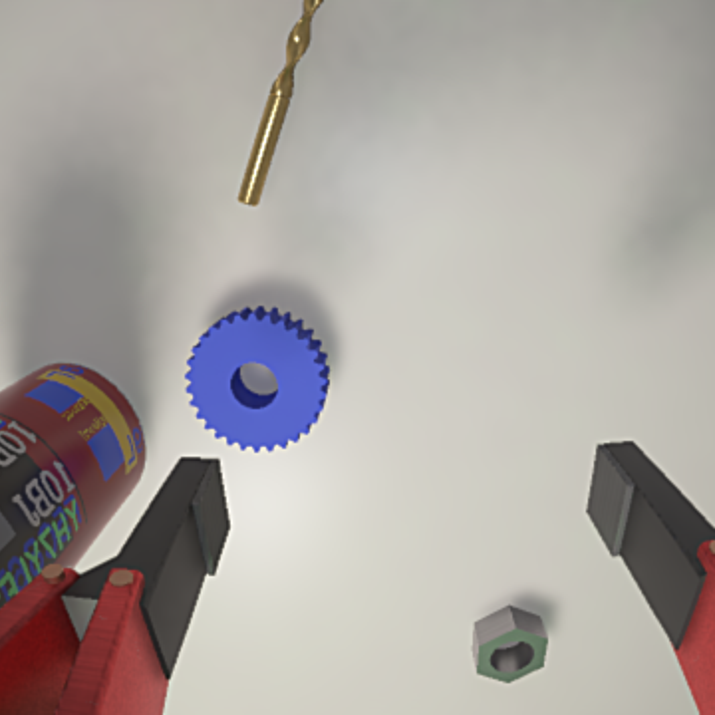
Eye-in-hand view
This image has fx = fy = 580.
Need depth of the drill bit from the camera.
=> 18.6 centimetres
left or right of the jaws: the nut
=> right
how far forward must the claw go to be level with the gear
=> 6.1 centimetres
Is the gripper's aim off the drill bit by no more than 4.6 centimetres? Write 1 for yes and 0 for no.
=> 0
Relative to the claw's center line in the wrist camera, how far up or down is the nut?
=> down 13.5 centimetres
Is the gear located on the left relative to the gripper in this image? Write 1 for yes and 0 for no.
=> 1
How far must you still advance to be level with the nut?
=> 5.8 centimetres
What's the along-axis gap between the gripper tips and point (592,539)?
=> 6.8 centimetres
